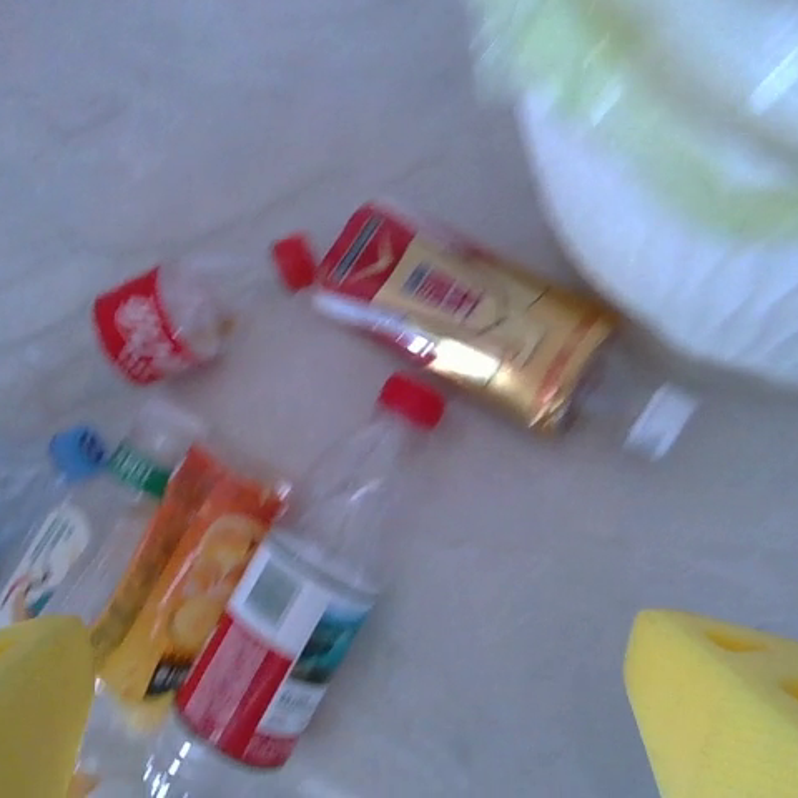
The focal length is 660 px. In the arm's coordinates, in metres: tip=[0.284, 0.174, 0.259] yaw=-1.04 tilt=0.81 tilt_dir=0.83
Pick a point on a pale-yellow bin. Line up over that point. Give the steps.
Pale-yellow bin: pixel (720, 216)
Where the gripper would land: (507, 615)
Error right in the picture ≈ 0.067 m
Error up in the picture ≈ 0.081 m
Picture right, in the arm's axes = (cos(yaw), sin(yaw)) = (cos(-1.04), sin(-1.04)) = (0.506, -0.862)
Picture up, in the arm's axes = (-sin(yaw), cos(yaw)) = (0.862, 0.506)
Move = error right * picture right + error up * picture up = 0.067 * (0.506, -0.862) + 0.081 * (0.862, 0.506) = (0.104, -0.017) m
New position = tip + move = (0.284, 0.174) + (0.104, -0.017) = (0.388, 0.157) m
Distance to move = sqrt(0.104^2 + (-0.017)^2) = 0.105 m
Already lined up (within 0.02 m)? 0.105 >= 0.02, so no
